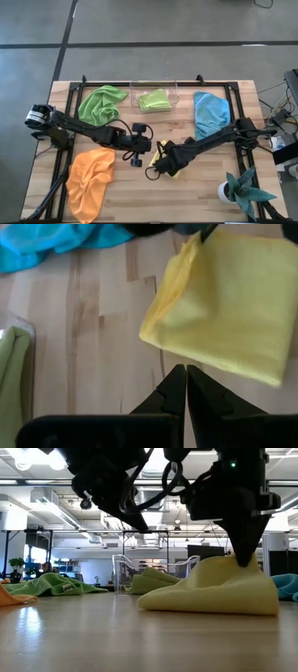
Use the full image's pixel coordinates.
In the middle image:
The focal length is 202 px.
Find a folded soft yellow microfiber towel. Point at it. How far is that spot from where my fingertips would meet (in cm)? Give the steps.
Where the fingertips would meet: pixel (185, 373), depth ≈ 11.0 cm
Folded soft yellow microfiber towel: pixel (233, 311), depth ≈ 21.8 cm
Ahead = object depth - fingertip depth = 21.8 - 11.0 = 10.8 cm
Right of the fingertips ≈ 6.3 cm
Down from the fingertips ≈ -4.8 cm
Total distance = sqrt(ahead^2 + right^2 + down^2) = sqrt(10.8^2 + 6.3^2 + (-4.8)^2) = 13.4 cm
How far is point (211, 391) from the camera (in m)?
0.073
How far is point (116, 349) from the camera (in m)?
0.258
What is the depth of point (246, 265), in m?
0.229
